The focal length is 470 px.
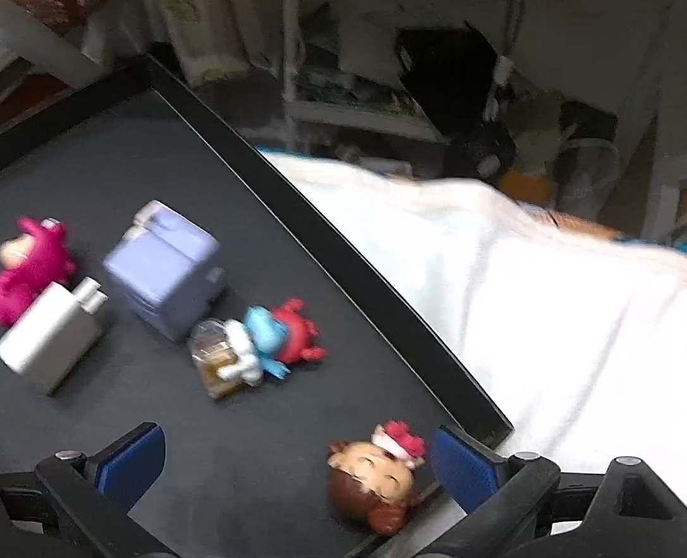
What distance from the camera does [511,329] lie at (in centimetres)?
23.3

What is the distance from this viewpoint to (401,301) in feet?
0.664

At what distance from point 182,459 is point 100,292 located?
9.1 cm

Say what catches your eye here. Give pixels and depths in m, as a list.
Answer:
- blue-and-red figurine (264, 345): 0.197 m
- lilac block (163, 269): 0.191 m
- black tray (346, 253): 0.223 m
- magenta toy (27, 275): 0.201 m
- white charger (49, 339): 0.178 m
- brown-haired figurine (374, 484): 0.163 m

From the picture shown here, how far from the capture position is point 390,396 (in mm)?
211

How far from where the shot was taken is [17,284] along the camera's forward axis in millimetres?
199

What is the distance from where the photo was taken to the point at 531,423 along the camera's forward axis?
8.05 inches

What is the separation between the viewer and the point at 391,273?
243 millimetres

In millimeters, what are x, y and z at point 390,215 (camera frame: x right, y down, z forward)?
(27, -36, 261)

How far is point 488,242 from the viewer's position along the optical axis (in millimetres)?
254

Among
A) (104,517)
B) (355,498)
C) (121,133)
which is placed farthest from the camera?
(121,133)

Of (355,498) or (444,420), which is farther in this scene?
(444,420)

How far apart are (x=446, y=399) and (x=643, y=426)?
116 mm

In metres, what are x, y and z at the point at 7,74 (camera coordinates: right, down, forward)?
(-0.438, -0.288, 0.469)

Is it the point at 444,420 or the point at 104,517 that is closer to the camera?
the point at 104,517

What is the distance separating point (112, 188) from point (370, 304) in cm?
17.5

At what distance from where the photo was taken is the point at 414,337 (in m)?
0.206

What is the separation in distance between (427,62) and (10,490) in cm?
65.8
